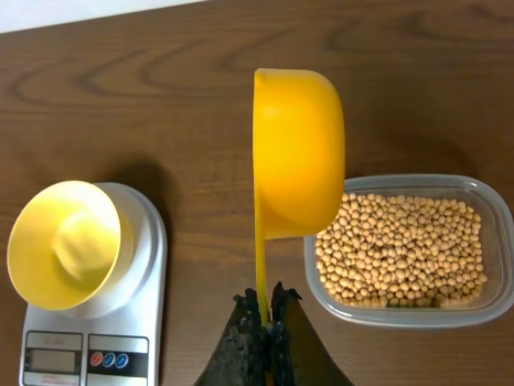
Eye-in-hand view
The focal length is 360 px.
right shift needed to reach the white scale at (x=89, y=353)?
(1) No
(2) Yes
1
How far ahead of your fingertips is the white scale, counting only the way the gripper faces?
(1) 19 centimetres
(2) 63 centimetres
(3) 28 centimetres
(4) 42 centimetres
1
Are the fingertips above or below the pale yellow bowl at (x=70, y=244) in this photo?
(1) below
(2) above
1
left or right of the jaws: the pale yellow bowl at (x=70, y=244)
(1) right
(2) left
2
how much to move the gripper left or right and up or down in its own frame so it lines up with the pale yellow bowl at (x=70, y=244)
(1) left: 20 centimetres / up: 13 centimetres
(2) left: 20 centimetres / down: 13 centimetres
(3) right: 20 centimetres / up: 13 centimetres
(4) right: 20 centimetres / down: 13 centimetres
2
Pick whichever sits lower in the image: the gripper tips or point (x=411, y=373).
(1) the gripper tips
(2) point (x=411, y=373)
2
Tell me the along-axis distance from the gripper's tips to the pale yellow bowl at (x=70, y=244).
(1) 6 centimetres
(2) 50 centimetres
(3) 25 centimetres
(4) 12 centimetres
3
